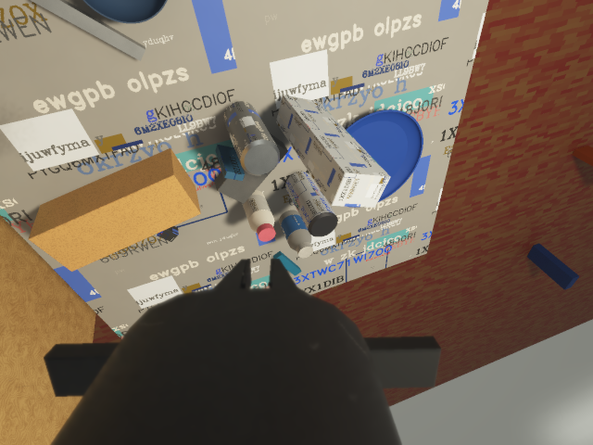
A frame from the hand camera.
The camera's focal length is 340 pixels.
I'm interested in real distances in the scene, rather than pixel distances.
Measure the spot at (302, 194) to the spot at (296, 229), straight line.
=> Around 8.9 centimetres.
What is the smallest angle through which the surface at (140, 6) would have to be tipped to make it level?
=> Around 52°.
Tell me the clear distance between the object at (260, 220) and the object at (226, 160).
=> Around 8.5 centimetres.
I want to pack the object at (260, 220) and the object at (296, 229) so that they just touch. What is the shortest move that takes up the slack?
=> Around 5.4 centimetres.
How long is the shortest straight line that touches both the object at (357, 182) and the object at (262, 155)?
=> Around 3.3 centimetres.
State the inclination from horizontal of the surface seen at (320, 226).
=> Around 0°.
